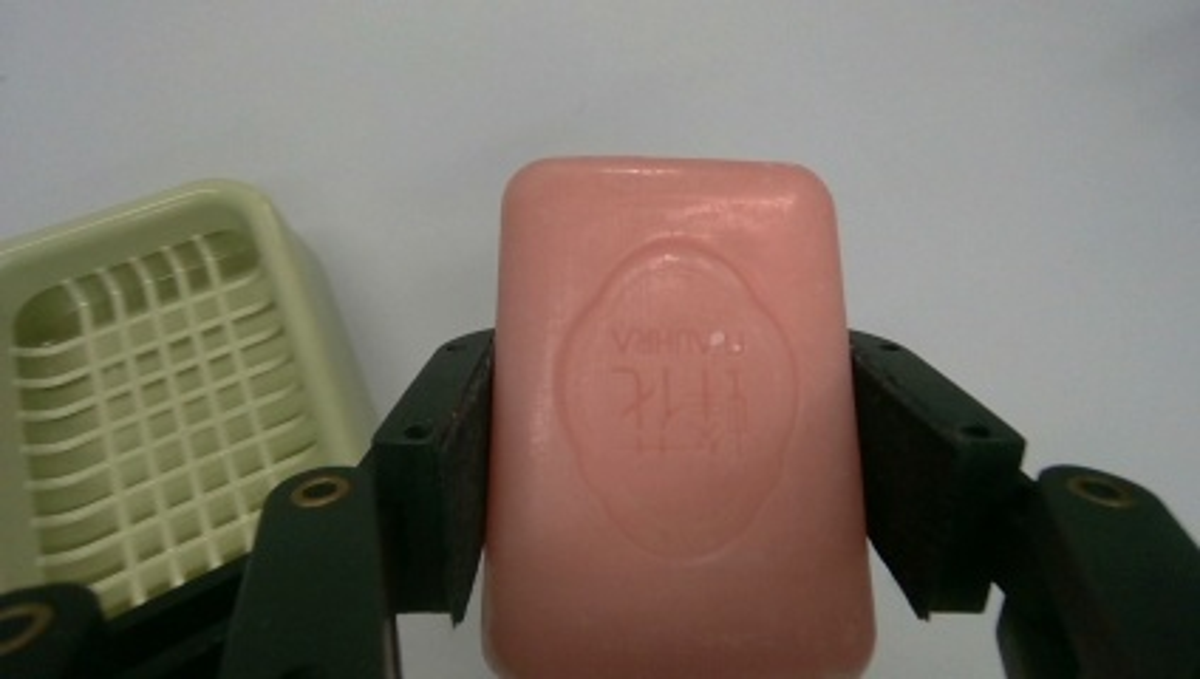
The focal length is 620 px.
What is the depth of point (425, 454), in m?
0.067
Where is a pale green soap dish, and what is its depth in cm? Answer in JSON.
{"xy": [182, 386], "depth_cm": 16.3}
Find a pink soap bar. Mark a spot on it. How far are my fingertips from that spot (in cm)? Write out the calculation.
Where the fingertips would meet: at (655, 374), depth ≈ 11.2 cm
Pink soap bar: at (677, 570), depth ≈ 7.6 cm
Forward = object depth − fingertip depth = 7.6 − 11.2 = -3.6 cm
Right of the fingertips ≈ -0.1 cm
Down from the fingertips ≈ 2.2 cm
Straight-line distance = √(forward² + right² + down²) = √((-3.6)² + (-0.1)² + 2.2²) = 4.2 cm
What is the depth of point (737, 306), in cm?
8.3
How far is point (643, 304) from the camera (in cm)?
8.3
